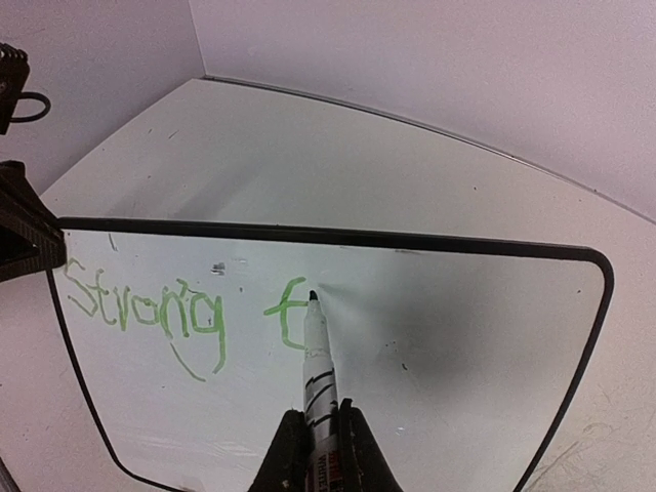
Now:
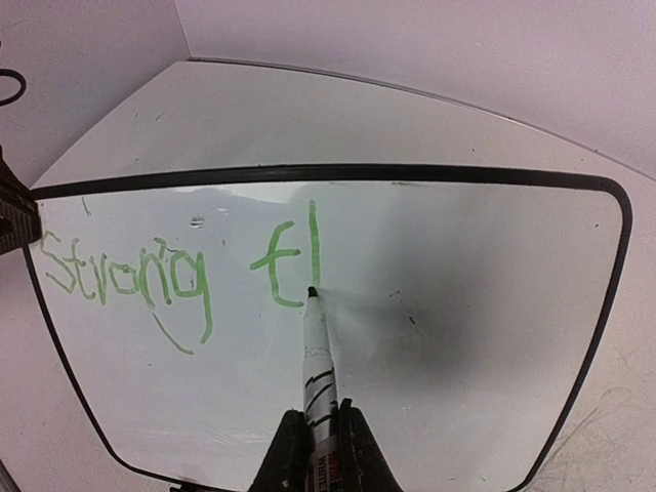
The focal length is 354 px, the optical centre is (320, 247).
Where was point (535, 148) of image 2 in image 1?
[535, 188]
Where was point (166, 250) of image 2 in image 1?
[187, 291]
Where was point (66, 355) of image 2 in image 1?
[81, 371]
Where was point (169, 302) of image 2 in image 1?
[187, 336]
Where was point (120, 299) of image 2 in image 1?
[140, 328]
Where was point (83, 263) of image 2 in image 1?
[106, 292]
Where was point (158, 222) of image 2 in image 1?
[182, 265]
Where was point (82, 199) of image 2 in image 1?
[109, 235]
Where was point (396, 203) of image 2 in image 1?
[396, 264]
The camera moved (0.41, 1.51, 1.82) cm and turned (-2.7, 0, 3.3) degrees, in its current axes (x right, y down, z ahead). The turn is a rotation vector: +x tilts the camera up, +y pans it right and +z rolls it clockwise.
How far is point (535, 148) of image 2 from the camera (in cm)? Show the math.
Match in image 1: (535, 188)
Lens distortion: too large to triangulate
Depth ≈ 40.9 cm
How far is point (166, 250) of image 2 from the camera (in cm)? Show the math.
Match in image 1: (187, 291)
Lens distortion: too large to triangulate
Depth ≈ 14.2 cm
